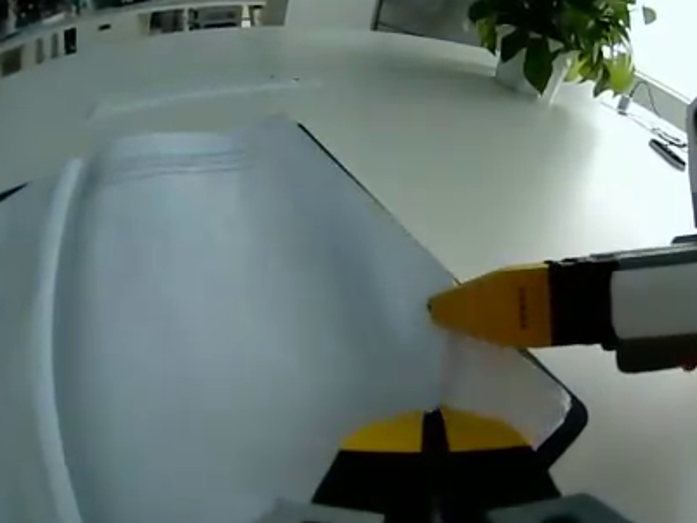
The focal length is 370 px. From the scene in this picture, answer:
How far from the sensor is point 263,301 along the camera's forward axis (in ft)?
0.494

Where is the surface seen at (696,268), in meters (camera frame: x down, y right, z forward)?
(0.003, 0.090, 0.064)

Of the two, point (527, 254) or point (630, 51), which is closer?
point (527, 254)

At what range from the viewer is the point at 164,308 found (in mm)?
139

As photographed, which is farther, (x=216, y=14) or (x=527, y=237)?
(x=216, y=14)

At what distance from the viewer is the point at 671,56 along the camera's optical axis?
1.206 m

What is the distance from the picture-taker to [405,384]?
0.413 feet

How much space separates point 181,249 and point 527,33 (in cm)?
62.9

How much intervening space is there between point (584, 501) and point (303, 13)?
9.415 ft

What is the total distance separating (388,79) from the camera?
1.622 ft

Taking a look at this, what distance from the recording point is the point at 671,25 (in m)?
1.121

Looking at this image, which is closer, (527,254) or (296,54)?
(527,254)

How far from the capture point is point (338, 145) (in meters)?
0.296

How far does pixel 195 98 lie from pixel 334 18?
8.467 ft

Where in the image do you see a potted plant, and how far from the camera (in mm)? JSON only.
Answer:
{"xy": [557, 9], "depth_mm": 435}

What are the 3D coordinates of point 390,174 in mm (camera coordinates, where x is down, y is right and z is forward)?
(-65, 30, 269)

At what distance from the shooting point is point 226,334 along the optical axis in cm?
13.6

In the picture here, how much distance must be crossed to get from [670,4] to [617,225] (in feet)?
7.370
